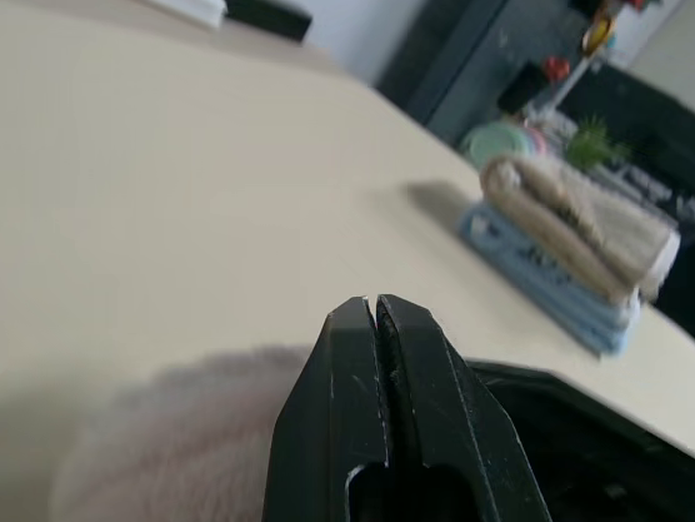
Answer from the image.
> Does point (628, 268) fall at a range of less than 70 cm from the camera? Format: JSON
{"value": true}
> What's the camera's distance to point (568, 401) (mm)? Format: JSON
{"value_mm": 103}
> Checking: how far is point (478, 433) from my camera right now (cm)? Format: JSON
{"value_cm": 6.2}
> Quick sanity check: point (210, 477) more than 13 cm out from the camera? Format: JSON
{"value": false}
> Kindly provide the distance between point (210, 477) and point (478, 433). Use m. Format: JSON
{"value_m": 0.046}
